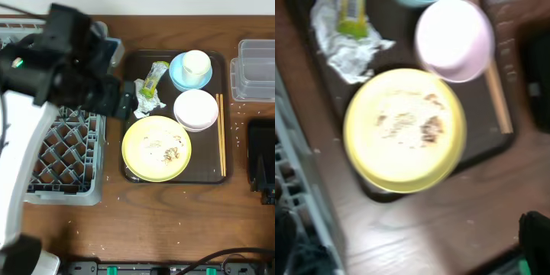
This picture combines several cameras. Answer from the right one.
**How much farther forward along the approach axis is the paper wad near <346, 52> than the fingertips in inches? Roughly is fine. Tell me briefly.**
That'd be 11 inches.

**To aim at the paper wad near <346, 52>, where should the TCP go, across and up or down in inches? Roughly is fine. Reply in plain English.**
3 inches to the left and 1 inch up, then it's aligned.

